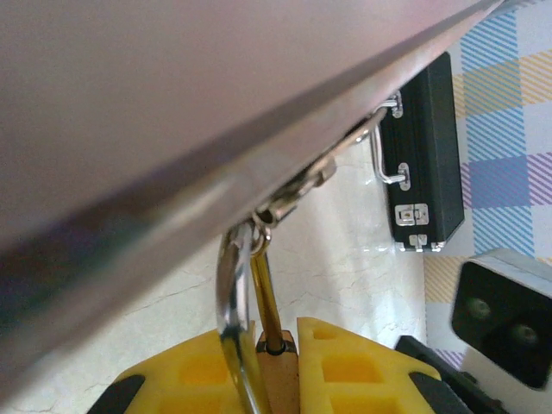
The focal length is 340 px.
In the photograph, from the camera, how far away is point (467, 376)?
16.7cm

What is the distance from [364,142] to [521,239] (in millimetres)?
377

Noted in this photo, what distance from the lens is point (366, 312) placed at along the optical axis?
0.388 metres

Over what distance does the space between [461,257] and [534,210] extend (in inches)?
5.50

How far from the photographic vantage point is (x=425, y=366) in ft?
0.212

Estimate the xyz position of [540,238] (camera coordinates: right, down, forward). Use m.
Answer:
(0.450, 0.051, 0.559)

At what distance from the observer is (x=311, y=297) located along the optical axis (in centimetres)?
29.4

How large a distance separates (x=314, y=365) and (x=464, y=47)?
76.3 centimetres

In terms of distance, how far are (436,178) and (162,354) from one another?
0.432m

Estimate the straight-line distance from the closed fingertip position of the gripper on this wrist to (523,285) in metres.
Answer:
0.100

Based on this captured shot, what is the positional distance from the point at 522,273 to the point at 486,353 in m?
0.040

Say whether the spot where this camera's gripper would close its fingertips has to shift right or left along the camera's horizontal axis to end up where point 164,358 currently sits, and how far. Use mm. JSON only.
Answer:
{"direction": "left", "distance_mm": 23}

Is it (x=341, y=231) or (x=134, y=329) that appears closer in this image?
(x=134, y=329)

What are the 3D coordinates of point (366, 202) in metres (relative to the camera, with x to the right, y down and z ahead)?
(0.114, -0.007, 0.406)

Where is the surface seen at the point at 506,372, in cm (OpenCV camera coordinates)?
(9.7, 6.8, 13.8)

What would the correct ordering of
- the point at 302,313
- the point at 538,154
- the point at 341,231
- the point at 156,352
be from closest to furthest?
the point at 156,352 < the point at 302,313 < the point at 341,231 < the point at 538,154

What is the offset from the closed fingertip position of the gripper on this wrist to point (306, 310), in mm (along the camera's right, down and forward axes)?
(29, 51, 194)

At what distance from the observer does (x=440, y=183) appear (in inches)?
17.00

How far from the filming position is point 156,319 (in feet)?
0.564

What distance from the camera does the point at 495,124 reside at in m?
0.608

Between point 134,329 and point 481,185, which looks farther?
point 481,185

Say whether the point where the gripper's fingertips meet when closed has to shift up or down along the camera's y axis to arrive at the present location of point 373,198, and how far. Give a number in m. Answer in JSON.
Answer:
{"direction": "up", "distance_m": 0.047}

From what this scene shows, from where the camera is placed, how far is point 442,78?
498mm

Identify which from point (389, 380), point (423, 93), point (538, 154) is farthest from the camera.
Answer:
point (538, 154)

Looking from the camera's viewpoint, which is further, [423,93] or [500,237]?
[500,237]

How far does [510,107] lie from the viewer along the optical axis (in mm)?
596
